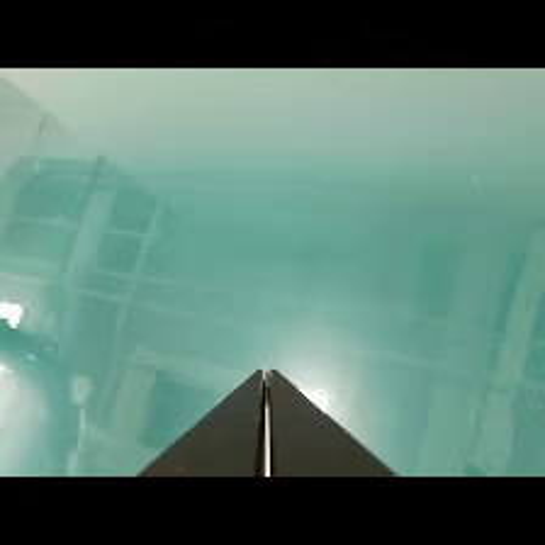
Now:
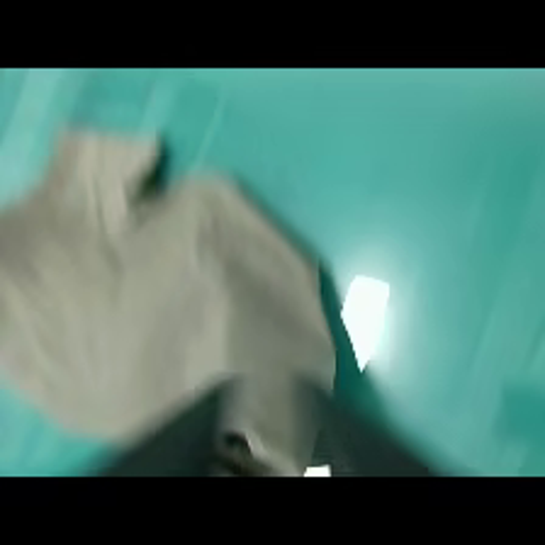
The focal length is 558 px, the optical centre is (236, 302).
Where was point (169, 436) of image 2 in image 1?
on the gripper
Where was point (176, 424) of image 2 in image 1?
on the gripper
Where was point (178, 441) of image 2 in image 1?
on the gripper
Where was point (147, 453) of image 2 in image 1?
on the gripper
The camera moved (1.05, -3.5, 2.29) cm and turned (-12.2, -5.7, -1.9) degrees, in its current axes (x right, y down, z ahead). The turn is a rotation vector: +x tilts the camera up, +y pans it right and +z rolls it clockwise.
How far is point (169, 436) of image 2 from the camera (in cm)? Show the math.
Match in image 1: it moves with the camera, so can't triangulate
Depth ≈ 12.3 cm
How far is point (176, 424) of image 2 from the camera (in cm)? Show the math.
Match in image 1: it moves with the camera, so can't triangulate
Depth ≈ 12.6 cm
